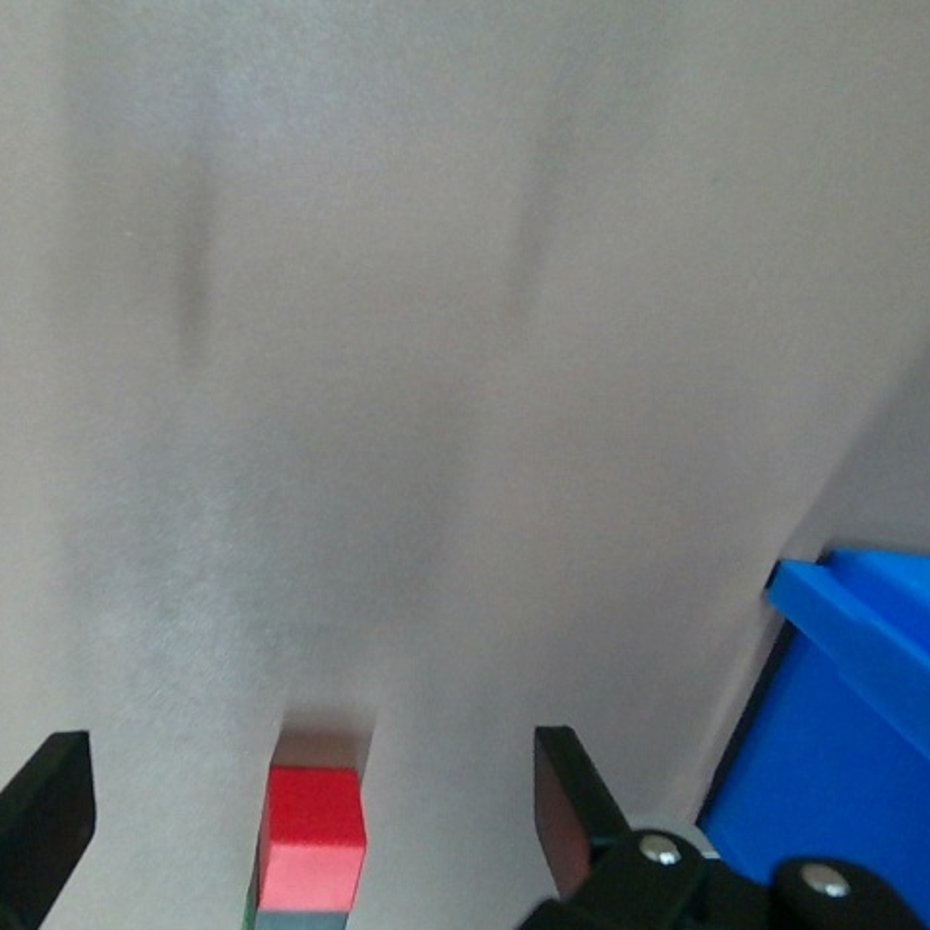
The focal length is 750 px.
The distance from the gripper fingertips to the red cube at (x=316, y=836) is what? In inches, please. A rough figure will do.
5
